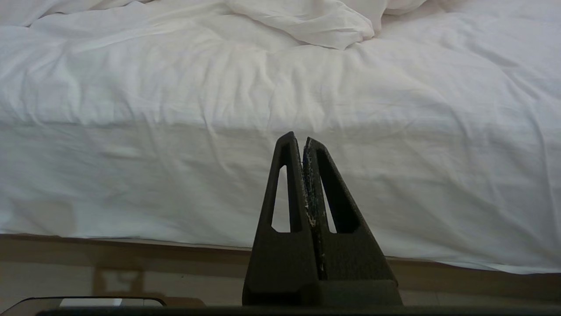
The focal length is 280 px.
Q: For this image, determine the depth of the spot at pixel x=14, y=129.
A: 36.5 cm
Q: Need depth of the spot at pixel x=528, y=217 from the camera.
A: 33.8 cm
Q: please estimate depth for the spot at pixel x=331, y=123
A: 31.0 cm
